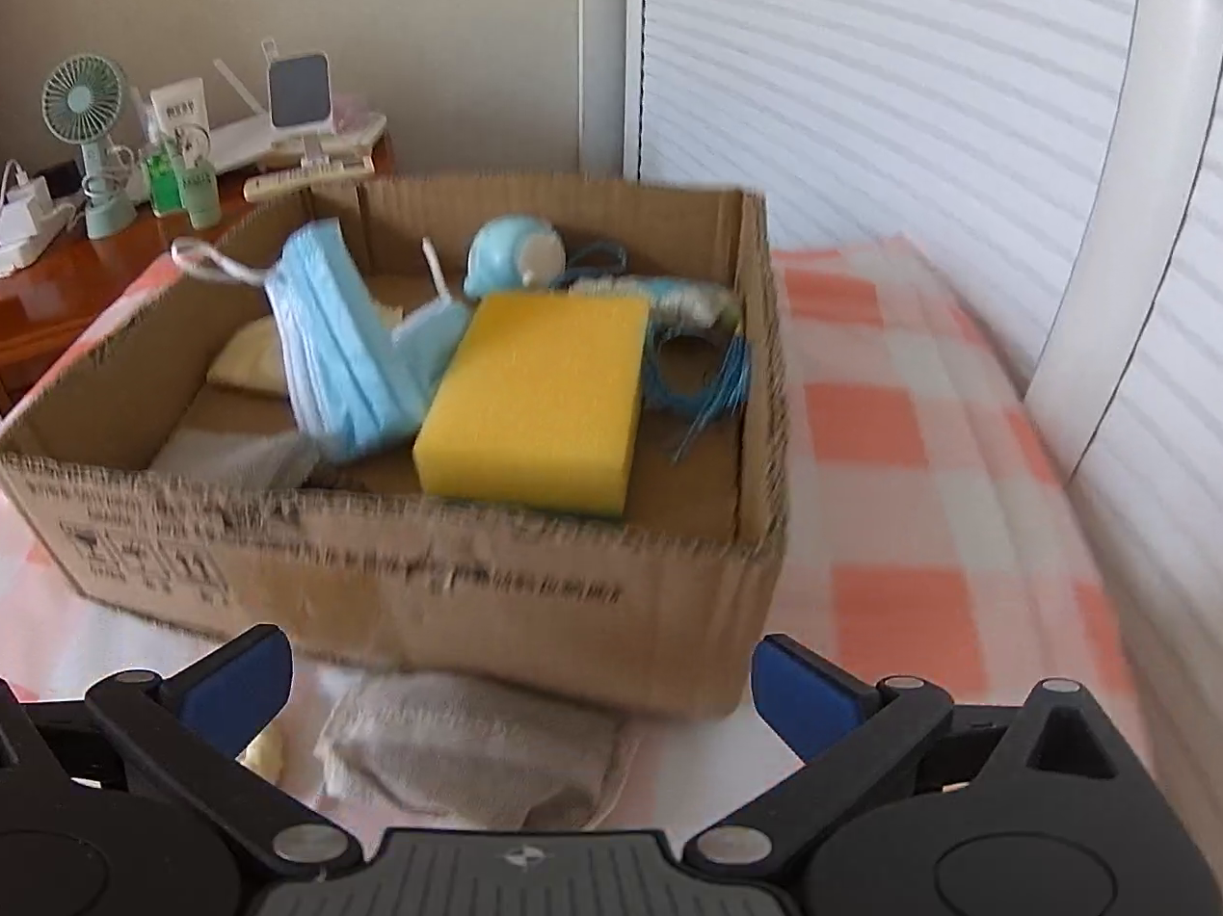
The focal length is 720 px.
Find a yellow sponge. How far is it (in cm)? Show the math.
Location: (535, 411)
Edges: (439, 387), (638, 407)
Apparent size = √((638 − 439)² + (407 − 387)²) = 200 px
Actual size ≈ 6.9 cm
Depth = focal length × actual size ÷ apparent size = 720 × 6.9 ÷ 200 = 24.8 cm
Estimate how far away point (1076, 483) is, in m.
0.29
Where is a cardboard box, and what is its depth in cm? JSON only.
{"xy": [642, 611], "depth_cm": 16.2}
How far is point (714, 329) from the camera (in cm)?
28.7
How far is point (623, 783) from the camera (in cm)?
18.8
